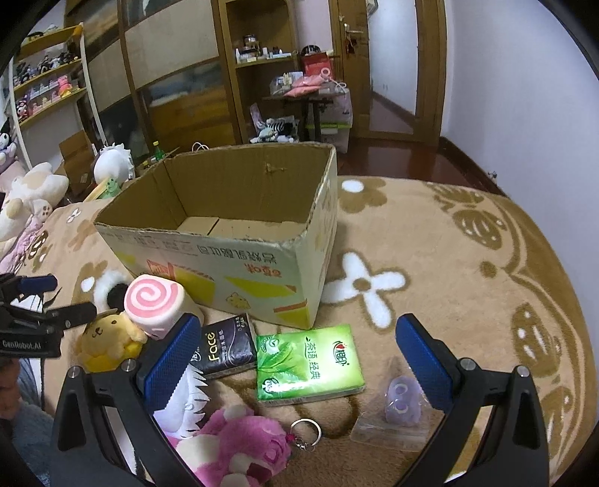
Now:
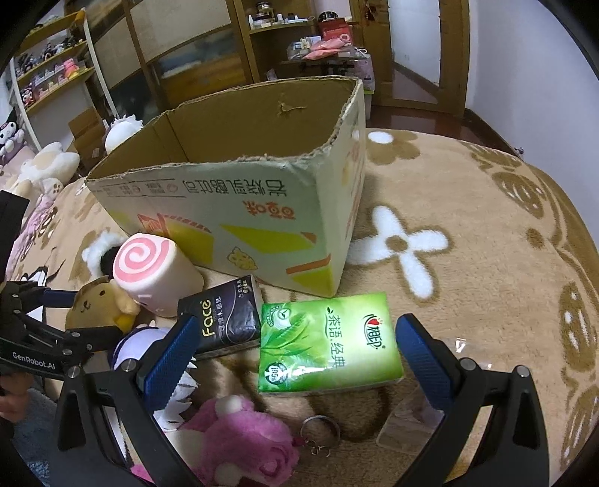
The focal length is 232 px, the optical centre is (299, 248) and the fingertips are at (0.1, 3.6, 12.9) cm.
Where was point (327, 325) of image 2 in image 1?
[306, 350]
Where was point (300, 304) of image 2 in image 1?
[286, 335]
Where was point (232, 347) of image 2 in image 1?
[233, 369]
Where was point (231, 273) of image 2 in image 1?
[228, 311]
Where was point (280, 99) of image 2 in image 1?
[265, 160]
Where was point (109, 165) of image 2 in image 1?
[113, 208]
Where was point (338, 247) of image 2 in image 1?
[312, 294]
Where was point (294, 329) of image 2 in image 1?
[281, 353]
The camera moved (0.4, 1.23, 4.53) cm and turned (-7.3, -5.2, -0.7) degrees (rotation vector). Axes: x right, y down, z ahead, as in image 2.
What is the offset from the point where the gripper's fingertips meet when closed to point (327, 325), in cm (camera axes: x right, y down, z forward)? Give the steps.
Same point in image 1: (306, 350)
Lens distortion: small
Corrected for the turn = (306, 350) rotated by (7.3, 5.2, 0.7) degrees = (325, 317)
Parallax in y = 317 − 325 = -8 px, too small to triangulate
Estimated depth ≈ 11.4 cm
Right of the camera ≈ 1.5 cm
Down from the camera ≈ 4.0 cm
From the fingertips = (right, down, depth) − fingertips = (1.5, 4.0, 11.4) − (0.1, 3.6, 12.9) = (1.4, 0.4, -1.5) cm
Would the fingertips close on that exact spot? yes
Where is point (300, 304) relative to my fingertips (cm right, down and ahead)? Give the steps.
Same point in image 1: (286, 335)
Lens distortion: small
Corrected for the turn = (286, 335) rotated by (7.3, 5.2, 0.7) degrees = (306, 303)
Parallax in x = 306 − 300 = 6 px, too small to triangulate
Estimated depth ≈ 12.6 cm
Right of the camera = (x − centre x) × depth / focal length = (300 − 299) × 12.6 / 232 = 0.1 cm
Down from the camera = (y − centre y) × depth / focal length = (304 − 248) × 12.6 / 232 = 3.0 cm
From the fingertips = (right, down, depth) − fingertips = (0.1, 3.0, 12.6) − (0.1, 3.6, 12.9) = (0.0, -0.6, -0.3) cm
Would the fingertips close on that exact spot? yes
